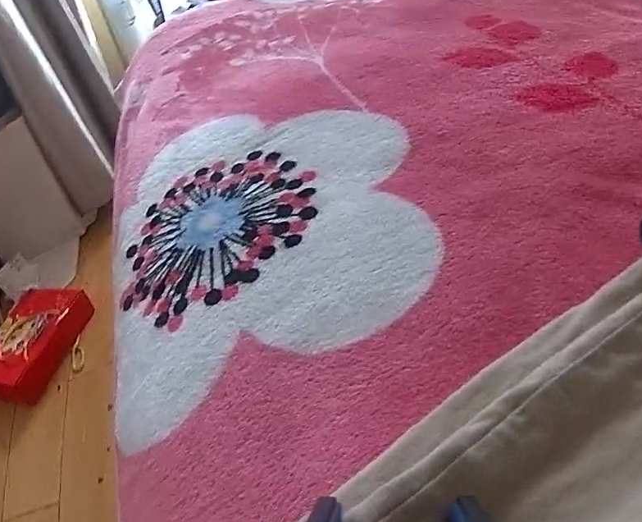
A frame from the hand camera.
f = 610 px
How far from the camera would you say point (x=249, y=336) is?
21.2 centimetres

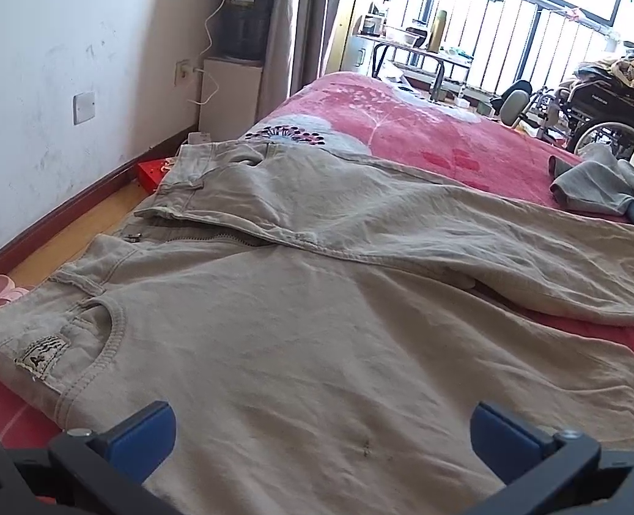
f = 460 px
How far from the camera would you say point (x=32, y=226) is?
107.2 centimetres

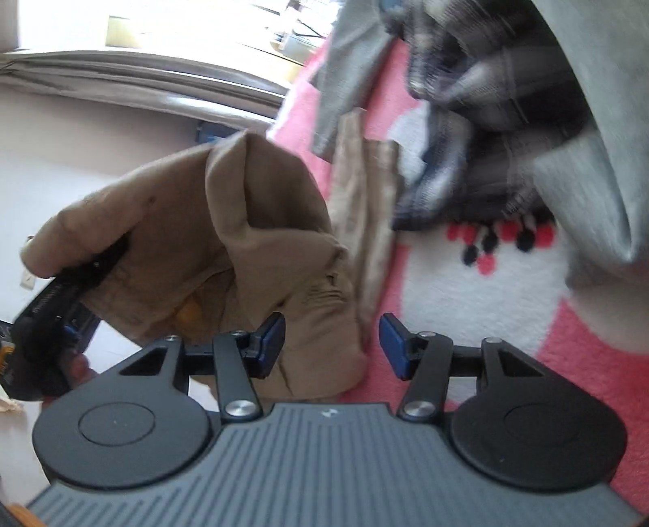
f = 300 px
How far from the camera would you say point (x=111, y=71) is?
112.5 centimetres

